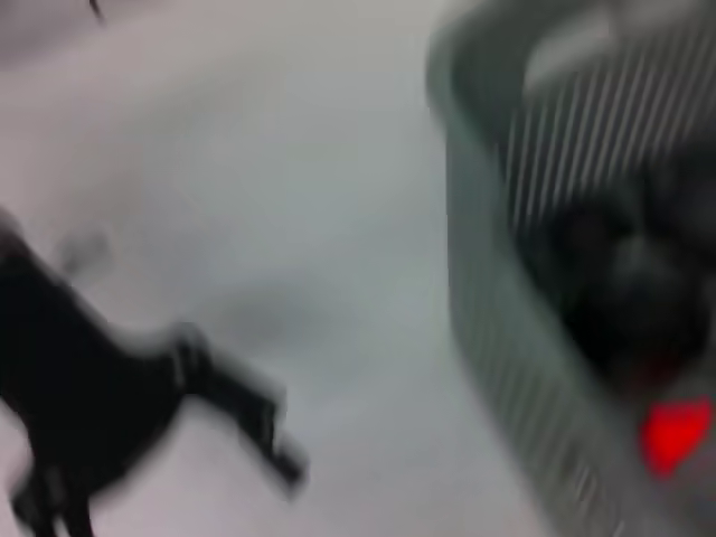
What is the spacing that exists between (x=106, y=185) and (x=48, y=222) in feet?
0.17

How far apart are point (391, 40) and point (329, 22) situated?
2.43 inches

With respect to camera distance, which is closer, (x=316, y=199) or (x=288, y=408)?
(x=288, y=408)

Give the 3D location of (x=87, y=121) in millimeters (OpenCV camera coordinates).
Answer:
(-232, -127, 574)

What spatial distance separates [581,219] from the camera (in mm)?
443

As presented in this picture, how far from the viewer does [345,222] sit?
1.636 feet

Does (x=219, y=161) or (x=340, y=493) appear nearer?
(x=340, y=493)

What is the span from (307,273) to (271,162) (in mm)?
107

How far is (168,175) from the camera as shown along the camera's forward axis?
21.13 inches

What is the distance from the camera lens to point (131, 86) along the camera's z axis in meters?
0.59

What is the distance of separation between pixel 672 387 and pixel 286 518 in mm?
245

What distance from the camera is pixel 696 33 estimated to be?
1.201 feet

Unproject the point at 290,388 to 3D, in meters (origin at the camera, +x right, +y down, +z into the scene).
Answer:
(-0.048, 0.075, 0.439)

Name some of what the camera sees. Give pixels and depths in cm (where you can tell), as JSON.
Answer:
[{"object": "grey-green storage bin", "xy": [491, 336]}, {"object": "white table", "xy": [280, 203], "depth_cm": 51.3}]

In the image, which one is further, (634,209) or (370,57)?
(370,57)

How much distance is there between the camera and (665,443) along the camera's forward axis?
15.71 inches

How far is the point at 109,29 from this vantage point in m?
0.63

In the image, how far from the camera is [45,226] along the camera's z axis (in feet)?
1.72
